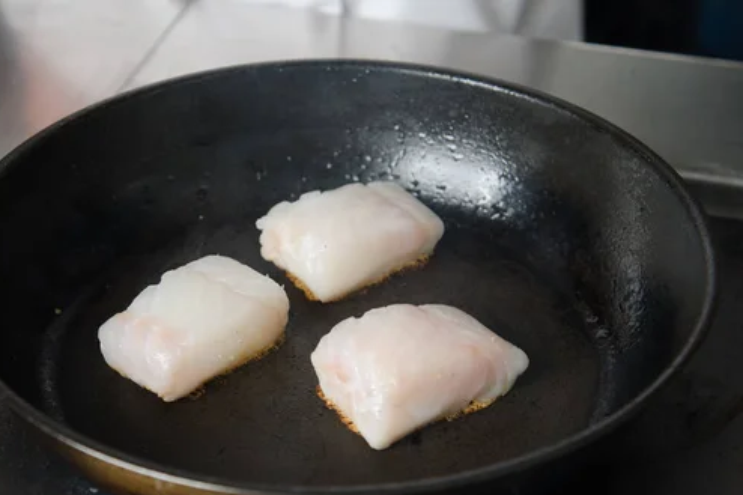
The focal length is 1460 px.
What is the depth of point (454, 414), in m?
0.597
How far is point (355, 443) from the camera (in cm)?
58.5
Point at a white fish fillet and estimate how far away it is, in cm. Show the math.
Position in the image: (412, 369)
Edge pixels: (318, 378), (527, 357)
Size in pixels = √((527 - 318)² + (378 - 357)²) = 210 px
True size ≈ 8.5 cm
Depth = focal length × true size / size in pixels = 1460 × 8.5 / 210 = 59.1 cm
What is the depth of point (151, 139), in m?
0.697
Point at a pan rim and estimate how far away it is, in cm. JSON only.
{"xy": [334, 492], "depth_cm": 47.7}
